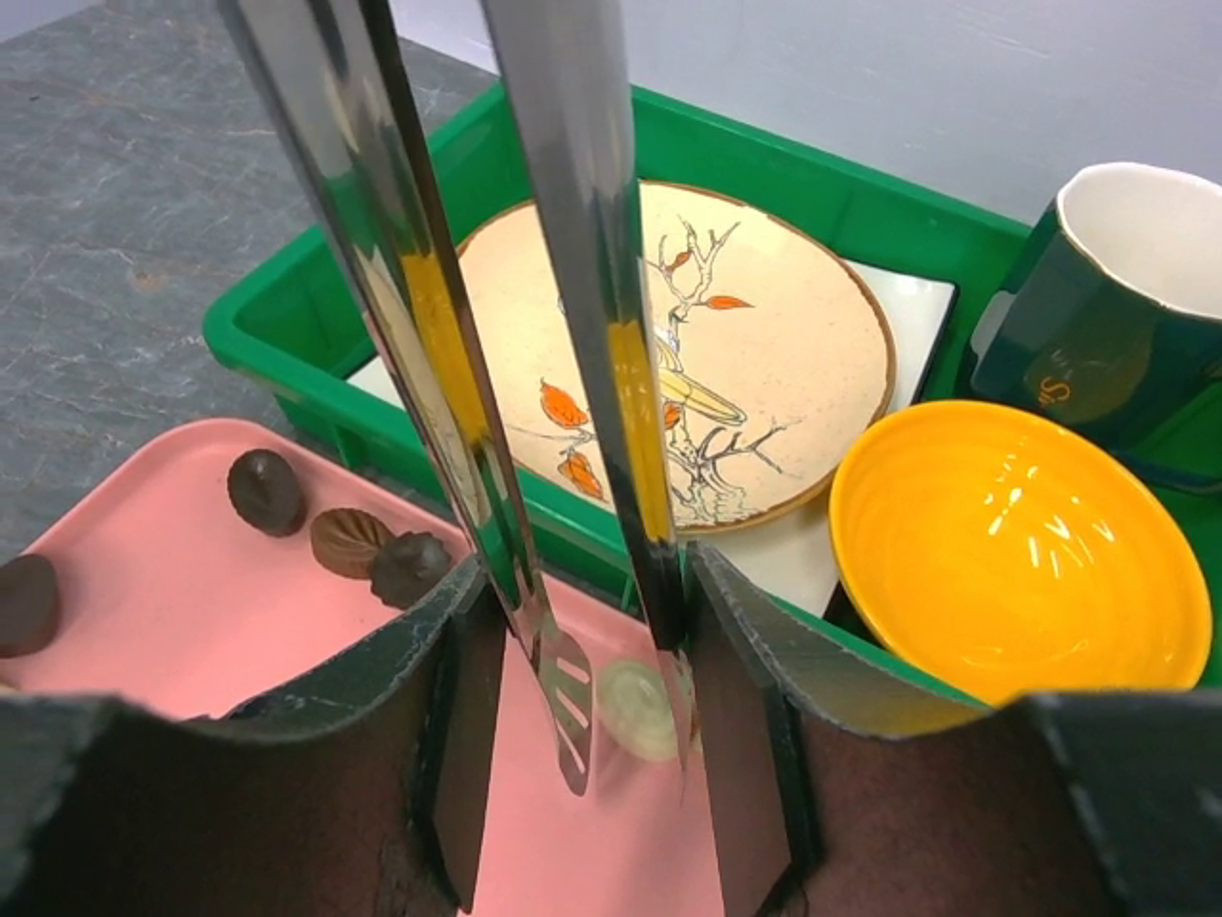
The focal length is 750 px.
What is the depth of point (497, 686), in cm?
13.0
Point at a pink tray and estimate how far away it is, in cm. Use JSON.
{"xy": [193, 612], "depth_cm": 26.9}
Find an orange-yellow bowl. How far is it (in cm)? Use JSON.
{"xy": [1007, 558], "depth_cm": 27.3}
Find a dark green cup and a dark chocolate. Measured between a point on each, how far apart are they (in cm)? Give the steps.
Dark green cup: at (1096, 339), depth: about 25.4 cm
Dark chocolate: at (264, 488), depth: about 27.9 cm
Difference across the image: about 30.2 cm
Depth difference = 27.9 - 25.4 = 2.5 cm
Total distance = sqrt(difference across the image^2 + depth difference^2) = sqrt(30.2^2 + 2.5^2) = 30.3 cm
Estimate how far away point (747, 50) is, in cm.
42.5
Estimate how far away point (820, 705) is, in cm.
7.1
